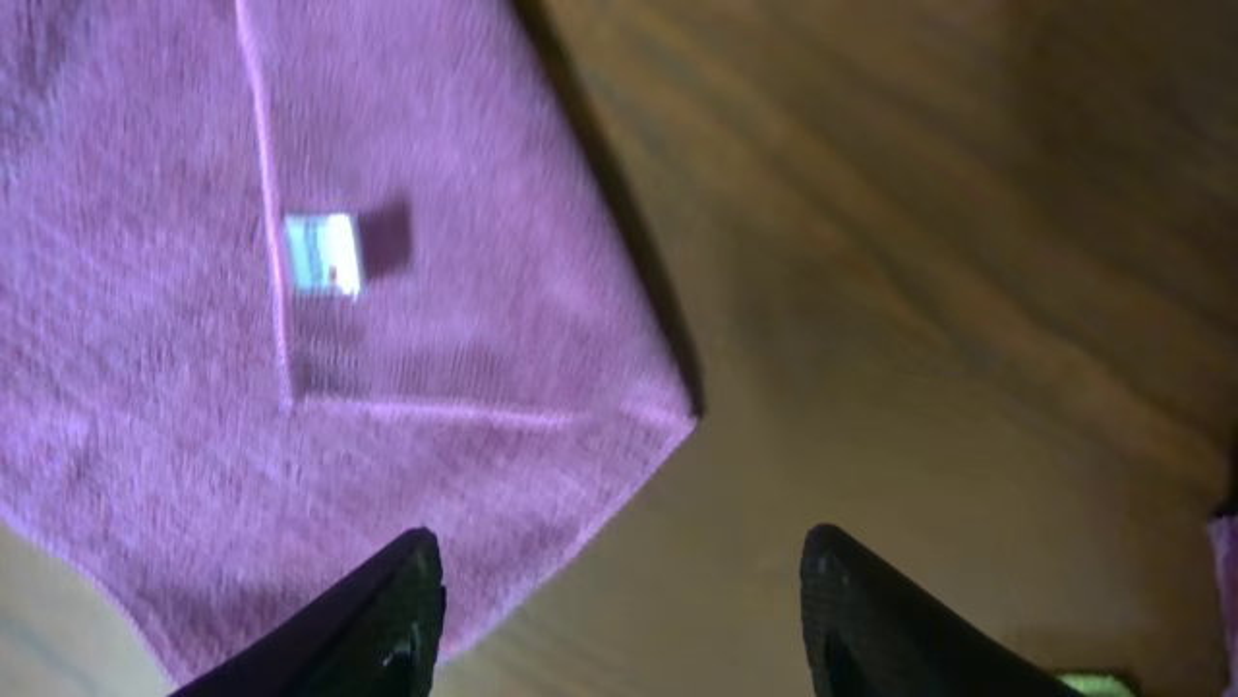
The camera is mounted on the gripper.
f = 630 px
Would rotating the camera to the right push the tag at (324, 241) further from the centre of view?
Yes.
Should someone behind the camera, looking the same way, grab the tag at (324, 241) with their left or right hand if they want to reach across their body?
Right.
After spinning the image a half circle, would the mauve cloth at (229, 448) lie right or left of centre?
Right.
Does the part of the mauve cloth at (229, 448) fall inside the right half of the frame?
No.
